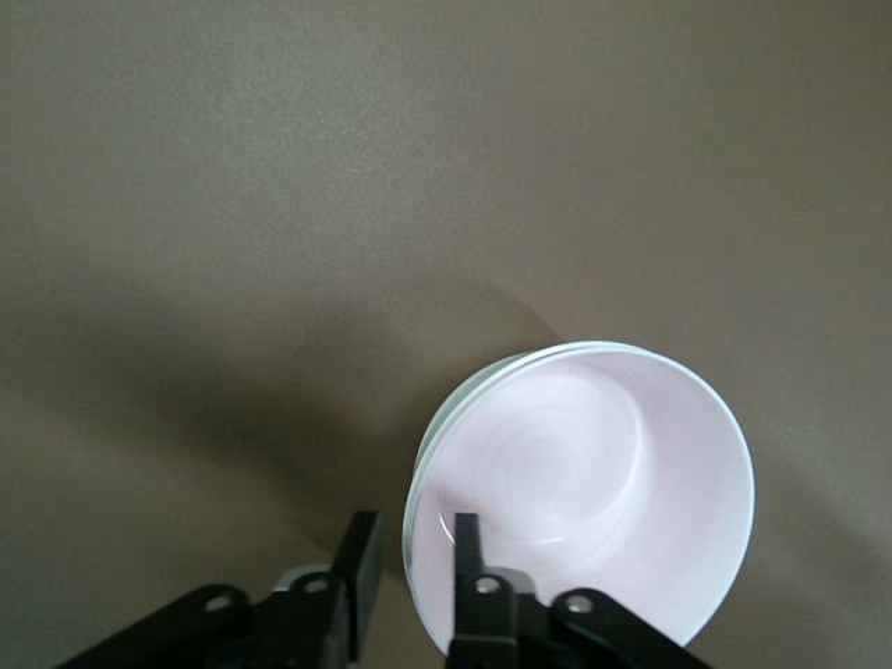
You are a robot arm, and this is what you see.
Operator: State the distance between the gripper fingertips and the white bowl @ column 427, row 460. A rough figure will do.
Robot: Approximately 3 cm
